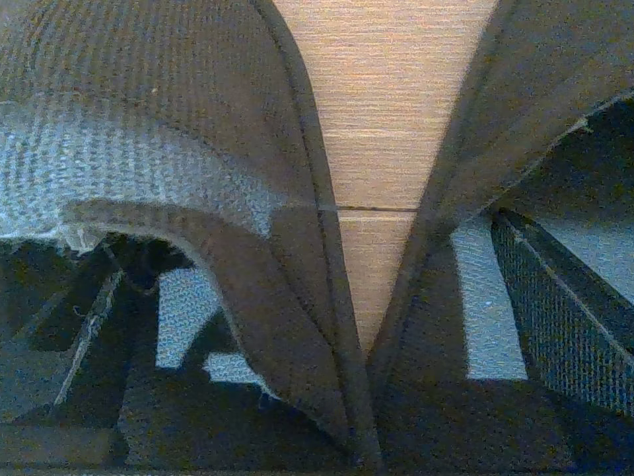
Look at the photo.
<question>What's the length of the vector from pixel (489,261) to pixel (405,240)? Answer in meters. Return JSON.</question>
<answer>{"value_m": 0.022}</answer>
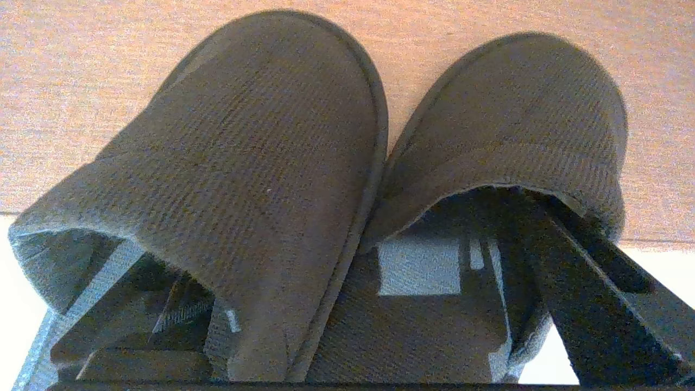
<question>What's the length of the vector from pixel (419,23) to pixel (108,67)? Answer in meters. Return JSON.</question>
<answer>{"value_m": 0.176}</answer>
